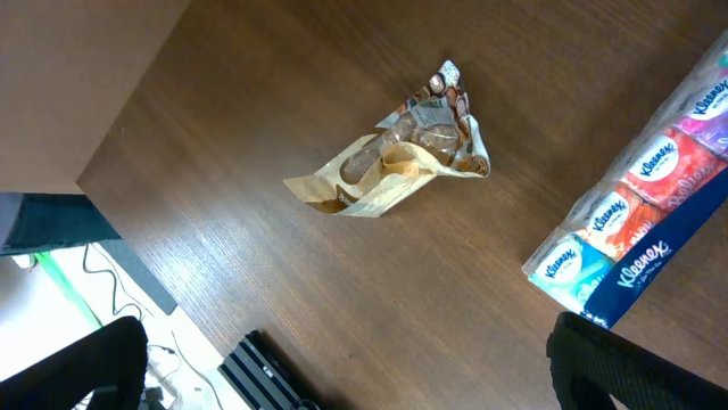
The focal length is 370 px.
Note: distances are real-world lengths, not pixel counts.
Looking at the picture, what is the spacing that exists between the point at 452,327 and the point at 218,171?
1.112ft

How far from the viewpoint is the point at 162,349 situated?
163.2cm

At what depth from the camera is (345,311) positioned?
0.422m

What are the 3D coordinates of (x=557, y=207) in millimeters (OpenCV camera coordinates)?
(189, 2, 359)

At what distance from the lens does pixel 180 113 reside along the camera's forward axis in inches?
19.40

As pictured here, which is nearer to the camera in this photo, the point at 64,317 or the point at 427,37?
the point at 427,37

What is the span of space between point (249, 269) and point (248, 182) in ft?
0.353

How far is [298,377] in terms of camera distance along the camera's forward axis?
1.439 feet

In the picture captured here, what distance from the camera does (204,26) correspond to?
482 mm

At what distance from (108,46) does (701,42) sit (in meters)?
0.629

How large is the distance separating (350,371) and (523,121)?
328 millimetres

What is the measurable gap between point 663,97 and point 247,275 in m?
0.476

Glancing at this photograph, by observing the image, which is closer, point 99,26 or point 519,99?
point 519,99

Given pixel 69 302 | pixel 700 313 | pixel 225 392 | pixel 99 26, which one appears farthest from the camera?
pixel 69 302

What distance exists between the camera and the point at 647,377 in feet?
0.204

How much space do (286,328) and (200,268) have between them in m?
0.142

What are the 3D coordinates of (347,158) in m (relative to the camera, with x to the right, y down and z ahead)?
(-0.018, -0.051, 0.399)

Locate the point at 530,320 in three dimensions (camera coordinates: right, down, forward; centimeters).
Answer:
(16.5, 11.4, 36.5)

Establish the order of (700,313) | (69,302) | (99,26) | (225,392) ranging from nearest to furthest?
(700,313) → (99,26) → (225,392) → (69,302)

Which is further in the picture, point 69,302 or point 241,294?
point 69,302

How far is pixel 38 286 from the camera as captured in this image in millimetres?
1863

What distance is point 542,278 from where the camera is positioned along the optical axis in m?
0.312

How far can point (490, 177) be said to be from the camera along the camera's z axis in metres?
0.377
